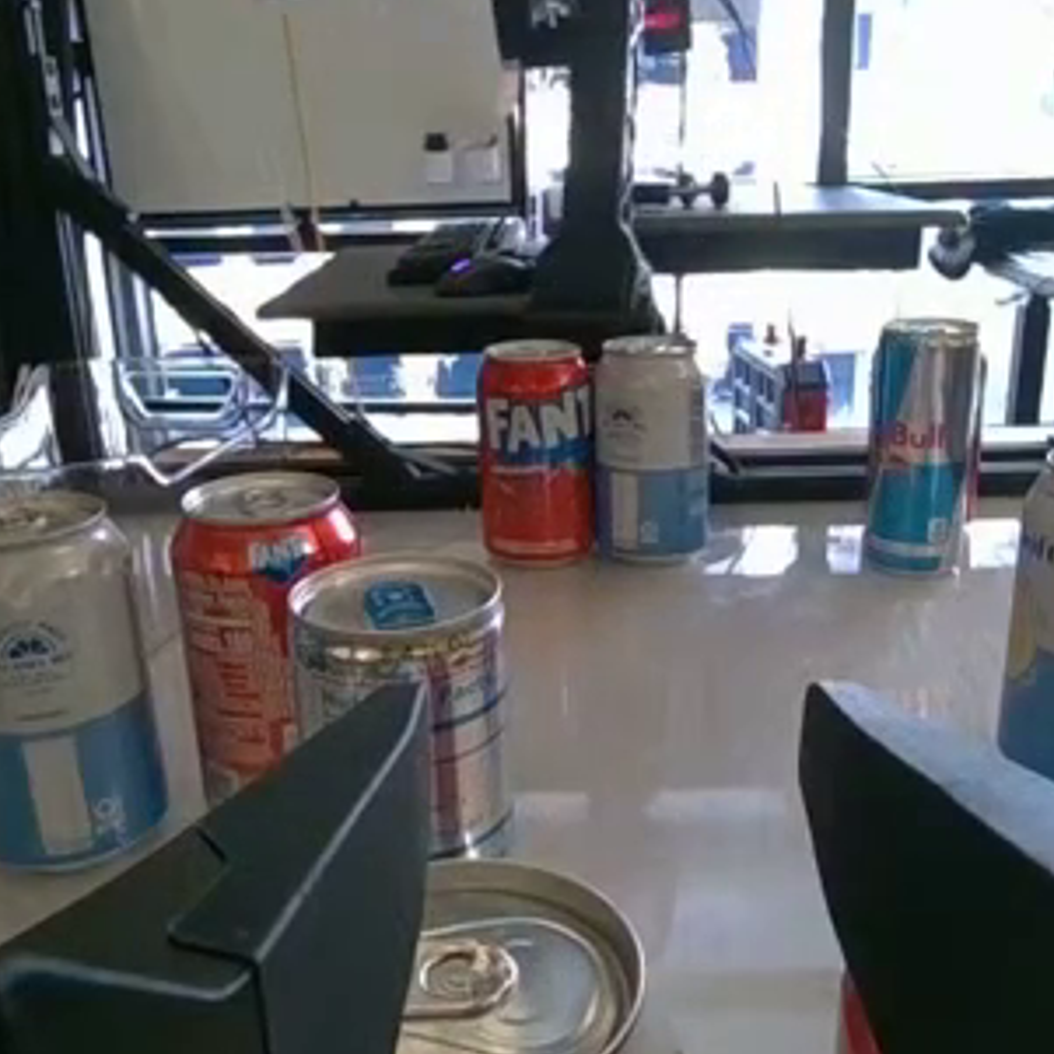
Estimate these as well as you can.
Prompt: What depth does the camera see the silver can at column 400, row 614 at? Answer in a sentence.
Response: The range from the camera to the silver can at column 400, row 614 is 26.8 centimetres.

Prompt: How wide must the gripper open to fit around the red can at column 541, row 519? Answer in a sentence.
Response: The red can at column 541, row 519 is approximately 6.3 centimetres in width.

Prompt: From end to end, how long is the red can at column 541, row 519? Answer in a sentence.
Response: The object referred to as the red can at column 541, row 519 is roughly 12.8 centimetres long.

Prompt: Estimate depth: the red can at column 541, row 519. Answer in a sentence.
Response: The red can at column 541, row 519 appears at a camera distance of 64.7 centimetres.

